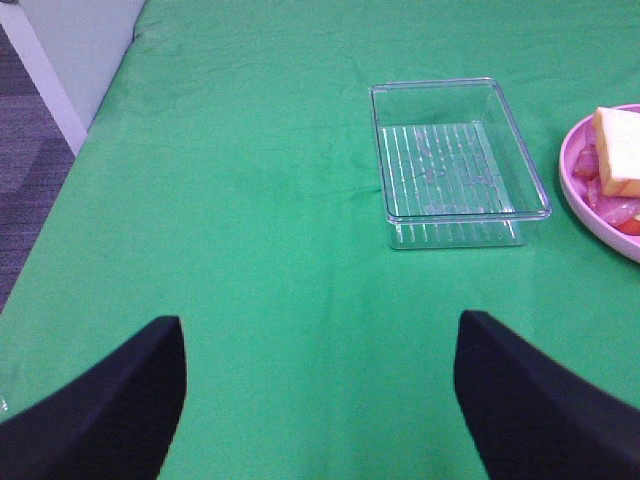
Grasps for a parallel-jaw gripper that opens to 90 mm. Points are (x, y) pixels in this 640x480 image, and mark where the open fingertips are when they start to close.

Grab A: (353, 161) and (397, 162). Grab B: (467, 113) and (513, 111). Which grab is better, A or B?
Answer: A

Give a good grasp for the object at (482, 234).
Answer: [[480, 149], [530, 147]]

